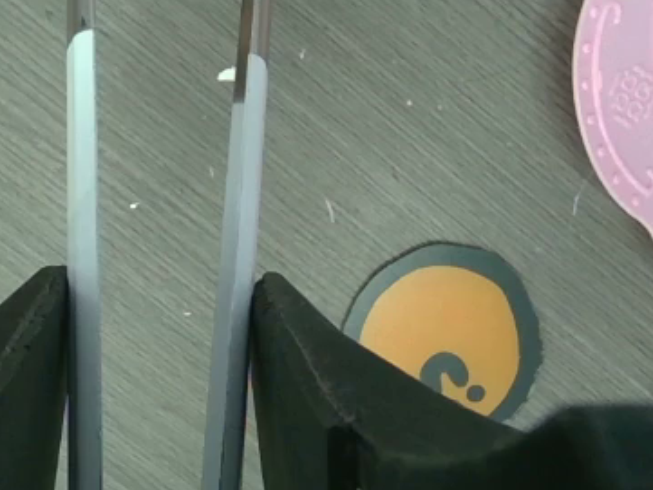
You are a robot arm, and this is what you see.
camera range to point <529, 120>: 31 centimetres
point <471, 248> depth: 33 centimetres
which farther point <185, 483> vs point <31, 84>: point <185, 483>
point <378, 331> depth (from camera): 33 centimetres
camera-to-point <429, 226> distance: 32 centimetres
point <348, 402> observed depth: 8 centimetres
real distance point <31, 84> to point <348, 402>: 24 centimetres
